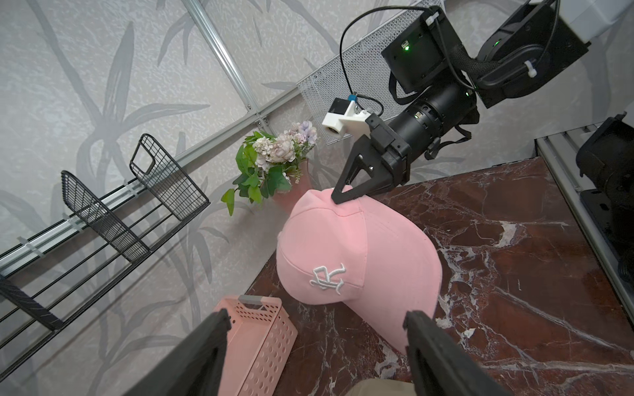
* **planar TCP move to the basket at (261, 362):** left: 9.0 centimetres, then down: 30.4 centimetres
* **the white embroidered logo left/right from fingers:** right: 0.9 centimetres
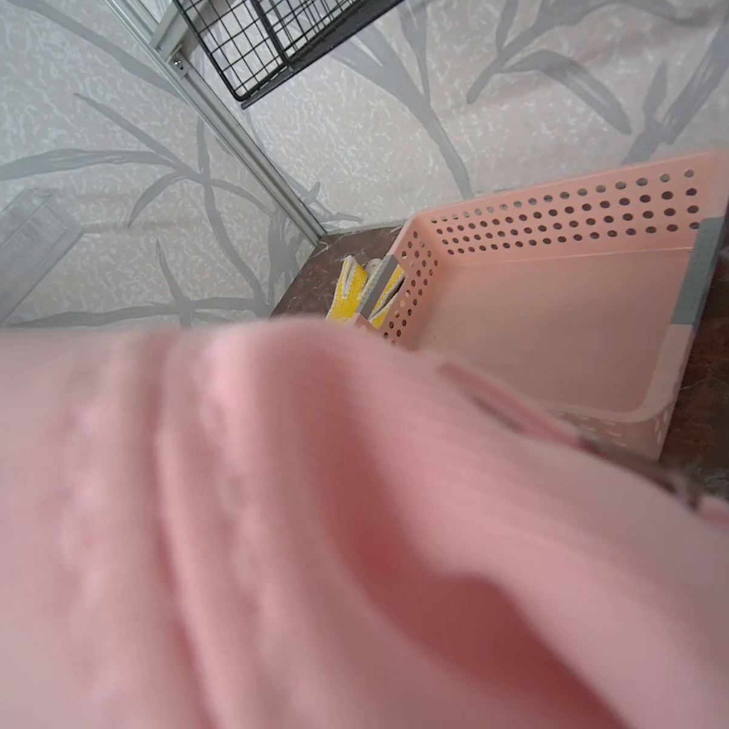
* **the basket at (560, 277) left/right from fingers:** right: 20.7 centimetres
